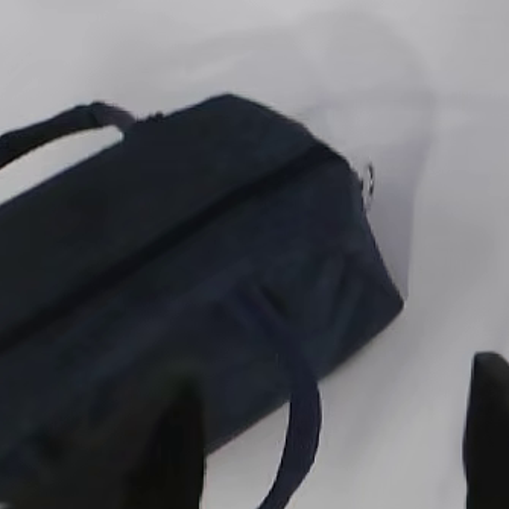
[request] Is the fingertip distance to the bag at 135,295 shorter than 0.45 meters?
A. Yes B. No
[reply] A.
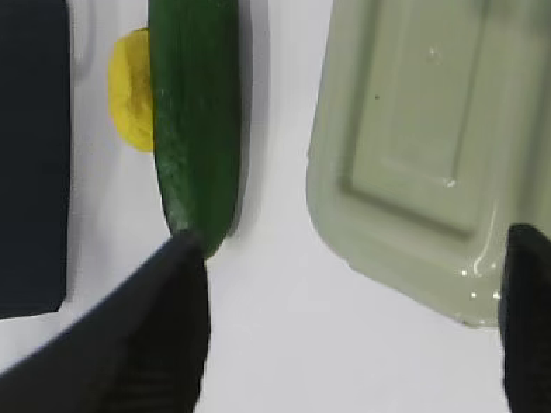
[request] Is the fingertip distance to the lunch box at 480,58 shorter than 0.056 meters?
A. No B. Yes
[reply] A.
